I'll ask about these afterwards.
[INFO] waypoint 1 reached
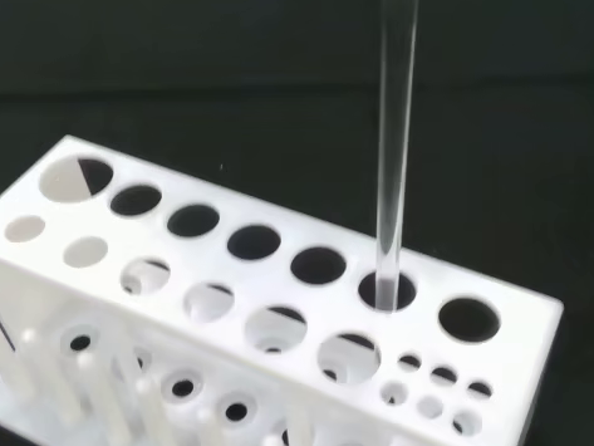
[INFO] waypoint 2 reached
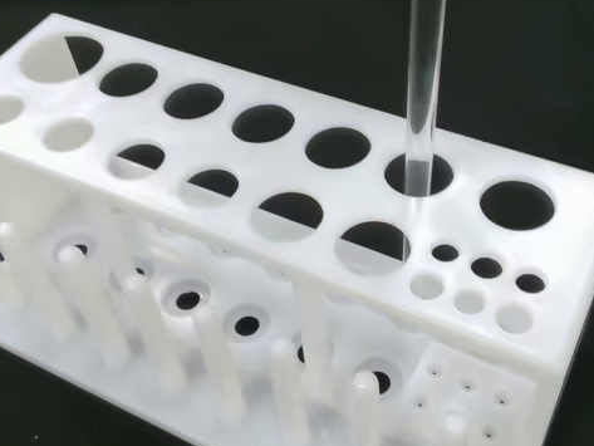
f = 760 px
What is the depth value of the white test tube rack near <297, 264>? 21.8 cm.
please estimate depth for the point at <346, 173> 23.9 cm.
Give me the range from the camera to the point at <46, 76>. 30.4 cm.
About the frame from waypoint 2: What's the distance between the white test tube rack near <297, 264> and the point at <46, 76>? 14.8 cm.
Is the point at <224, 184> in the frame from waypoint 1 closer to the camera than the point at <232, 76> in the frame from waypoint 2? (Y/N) N.
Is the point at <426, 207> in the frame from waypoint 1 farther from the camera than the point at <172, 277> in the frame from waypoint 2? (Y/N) Y.
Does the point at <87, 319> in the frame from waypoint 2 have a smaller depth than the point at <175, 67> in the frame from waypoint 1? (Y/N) Y.
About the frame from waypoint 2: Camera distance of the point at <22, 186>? 30.6 cm.
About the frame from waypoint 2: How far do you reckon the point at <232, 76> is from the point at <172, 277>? 9.6 cm.
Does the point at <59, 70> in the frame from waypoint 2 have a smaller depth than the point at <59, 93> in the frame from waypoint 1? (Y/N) Y.
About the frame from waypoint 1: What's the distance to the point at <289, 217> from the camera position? 31.0 cm.
